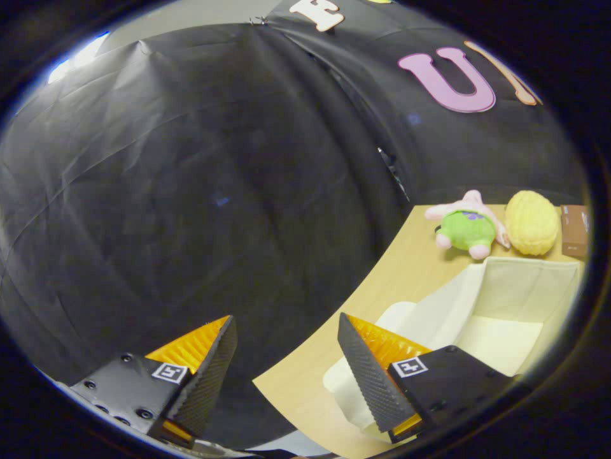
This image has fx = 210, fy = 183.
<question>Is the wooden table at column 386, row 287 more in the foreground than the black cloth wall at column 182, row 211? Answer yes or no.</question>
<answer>No.</answer>
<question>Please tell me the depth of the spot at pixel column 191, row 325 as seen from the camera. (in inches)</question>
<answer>16.0 inches.</answer>
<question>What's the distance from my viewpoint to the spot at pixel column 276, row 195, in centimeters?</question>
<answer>53.9 centimeters.</answer>
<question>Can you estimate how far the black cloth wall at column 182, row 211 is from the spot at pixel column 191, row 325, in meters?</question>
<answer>0.321 meters.</answer>
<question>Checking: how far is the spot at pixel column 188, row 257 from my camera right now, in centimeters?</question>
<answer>42.2 centimeters.</answer>
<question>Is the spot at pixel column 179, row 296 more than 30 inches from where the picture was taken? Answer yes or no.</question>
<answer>No.</answer>
